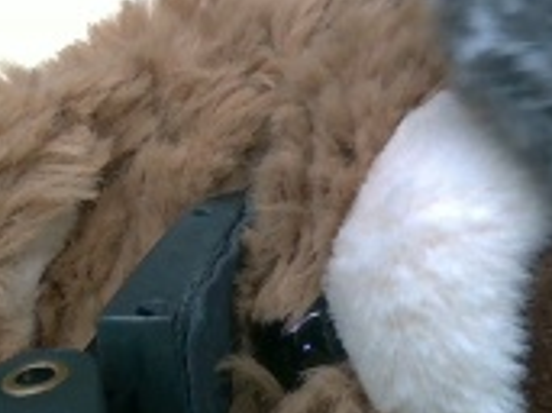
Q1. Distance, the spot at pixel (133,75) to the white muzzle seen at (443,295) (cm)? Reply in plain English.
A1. Somewhere around 5.8 cm.

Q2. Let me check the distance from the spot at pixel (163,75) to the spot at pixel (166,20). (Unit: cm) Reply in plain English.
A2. Close to 1.2 cm.

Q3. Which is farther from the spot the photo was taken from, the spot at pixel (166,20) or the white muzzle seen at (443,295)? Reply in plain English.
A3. I think the spot at pixel (166,20).

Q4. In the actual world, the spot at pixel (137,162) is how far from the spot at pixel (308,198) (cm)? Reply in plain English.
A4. That's roughly 2.7 cm.

